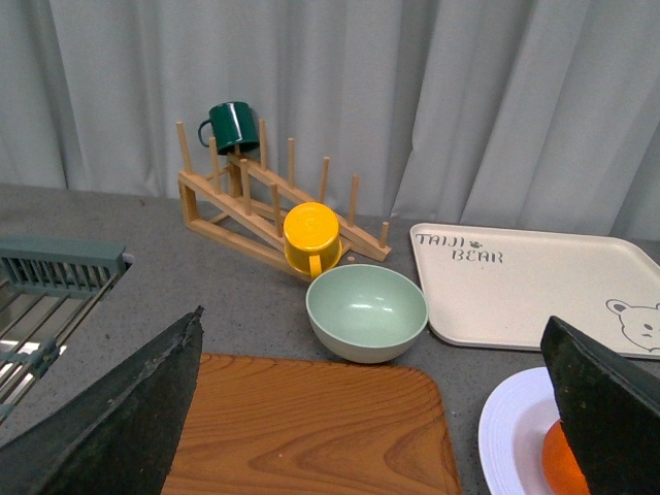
<question>How far apart are the spot at x=186, y=466 and the spot at x=223, y=161 in real space, point to point?</question>
<answer>20.0 inches</answer>
<question>How far apart are the spot at x=435, y=202 and the spot at x=114, y=253 in real space, point to point?</question>
<answer>20.9 inches</answer>
<question>How far apart are the spot at x=246, y=241 and the spot at x=359, y=20 in real space, point to point?</question>
<answer>14.1 inches</answer>
